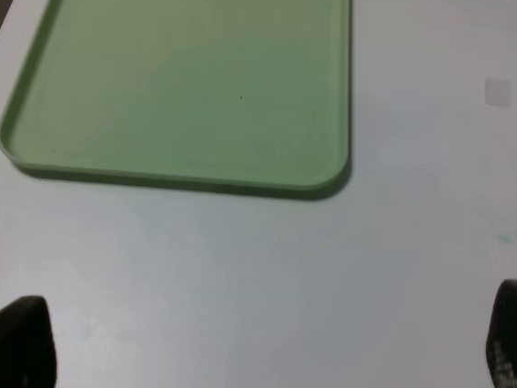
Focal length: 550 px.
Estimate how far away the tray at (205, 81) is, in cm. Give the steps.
Physical size ≈ 26.3 cm
Edges: (17, 83), (348, 85)
Apparent size = √((348 - 17)² + (85 - 83)²) = 331 px
Depth = focal length · physical size / apparent size = 550 · 26.3 / 331 = 43.7 cm
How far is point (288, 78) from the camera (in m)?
0.45
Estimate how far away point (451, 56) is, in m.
0.46
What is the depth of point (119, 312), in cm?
35.2
